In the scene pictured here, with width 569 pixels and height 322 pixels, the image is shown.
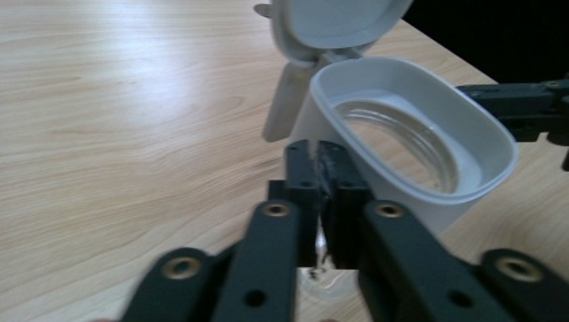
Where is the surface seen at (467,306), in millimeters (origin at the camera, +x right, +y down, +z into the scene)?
(30, 24, 47)

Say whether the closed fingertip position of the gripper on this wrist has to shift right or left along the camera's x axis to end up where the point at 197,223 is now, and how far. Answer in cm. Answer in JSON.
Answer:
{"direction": "left", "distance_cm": 6.2}

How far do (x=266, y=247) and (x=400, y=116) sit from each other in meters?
0.111

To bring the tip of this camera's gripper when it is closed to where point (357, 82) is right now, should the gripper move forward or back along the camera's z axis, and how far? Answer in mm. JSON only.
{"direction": "forward", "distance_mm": 25}

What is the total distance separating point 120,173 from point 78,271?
62 millimetres

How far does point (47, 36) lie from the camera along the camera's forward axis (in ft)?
0.843

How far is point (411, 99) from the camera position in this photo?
5.78 inches

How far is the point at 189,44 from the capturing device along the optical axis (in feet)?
0.991

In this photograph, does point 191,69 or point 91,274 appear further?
point 191,69

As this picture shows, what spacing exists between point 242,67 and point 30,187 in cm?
19.9

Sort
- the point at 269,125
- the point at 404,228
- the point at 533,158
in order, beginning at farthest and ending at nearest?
the point at 533,158 > the point at 269,125 > the point at 404,228

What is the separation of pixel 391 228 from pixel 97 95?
242 mm

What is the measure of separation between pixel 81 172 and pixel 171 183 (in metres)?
0.054

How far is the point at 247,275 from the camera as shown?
5.3cm

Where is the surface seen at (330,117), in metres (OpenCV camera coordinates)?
(0.016, -0.015, 0.101)

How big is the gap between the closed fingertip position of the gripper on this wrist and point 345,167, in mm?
28

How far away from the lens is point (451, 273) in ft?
0.173

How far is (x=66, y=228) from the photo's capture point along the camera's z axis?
156mm

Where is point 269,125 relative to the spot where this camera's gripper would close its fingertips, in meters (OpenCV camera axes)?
(-0.020, -0.031, 0.077)

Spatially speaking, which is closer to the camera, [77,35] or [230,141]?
[230,141]

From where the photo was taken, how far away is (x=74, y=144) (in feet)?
0.628

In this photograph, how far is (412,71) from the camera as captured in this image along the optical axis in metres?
0.143

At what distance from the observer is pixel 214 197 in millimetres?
190

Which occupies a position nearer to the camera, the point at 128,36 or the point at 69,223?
the point at 69,223

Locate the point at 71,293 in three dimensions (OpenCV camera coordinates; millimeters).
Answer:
(-102, 63, 138)

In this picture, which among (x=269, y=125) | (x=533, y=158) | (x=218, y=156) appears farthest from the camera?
(x=533, y=158)

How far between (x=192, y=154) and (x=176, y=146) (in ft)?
0.044
